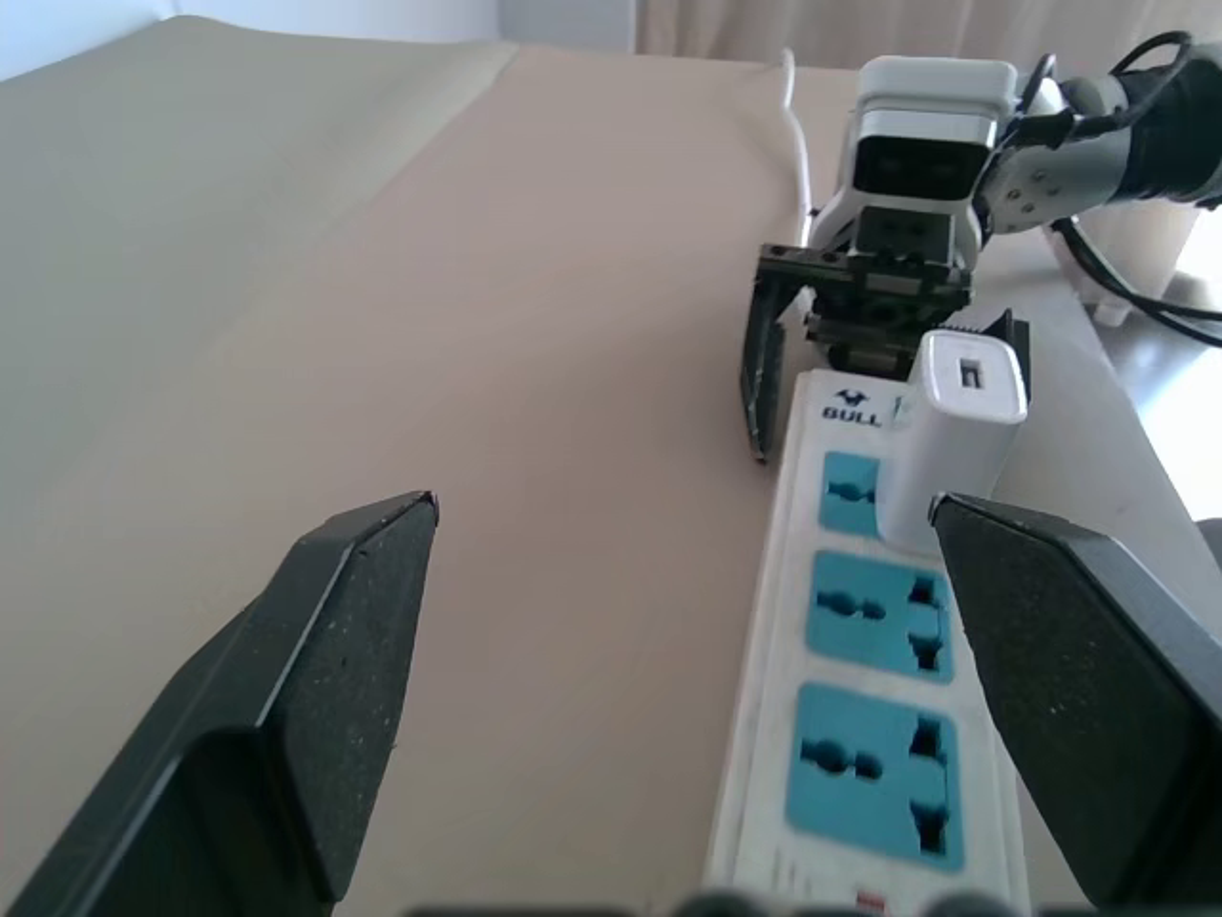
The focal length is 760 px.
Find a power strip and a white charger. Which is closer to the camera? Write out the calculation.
Power strip: pixel (812, 830), depth ≈ 14.9 cm
White charger: pixel (961, 411), depth ≈ 17.3 cm
Comparison: 14.9 < 17.3
Answer: power strip
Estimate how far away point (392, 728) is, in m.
0.085
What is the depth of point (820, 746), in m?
0.164
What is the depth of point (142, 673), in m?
0.205
